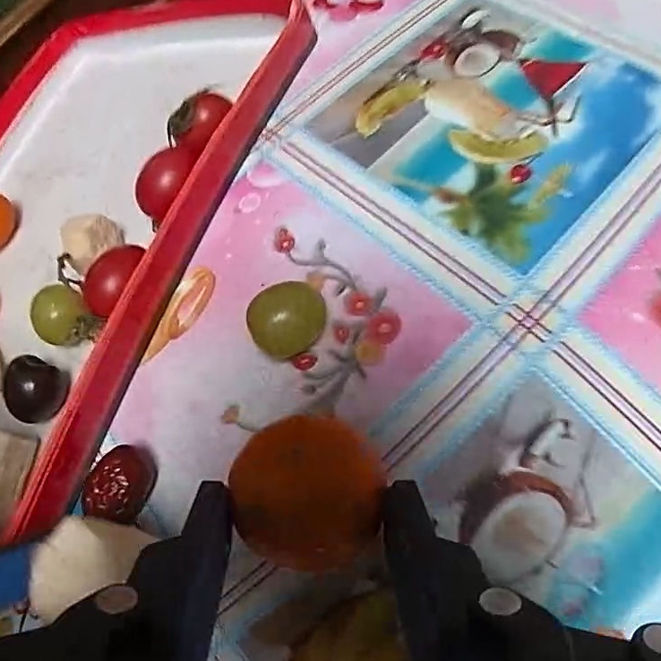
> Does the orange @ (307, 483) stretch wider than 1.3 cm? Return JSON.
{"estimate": true}
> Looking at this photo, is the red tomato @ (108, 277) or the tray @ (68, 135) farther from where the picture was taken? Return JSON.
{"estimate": "tray"}
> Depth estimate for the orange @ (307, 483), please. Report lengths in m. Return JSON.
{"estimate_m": 0.109}
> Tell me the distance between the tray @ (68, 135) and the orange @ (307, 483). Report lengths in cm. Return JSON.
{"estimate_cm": 28.1}
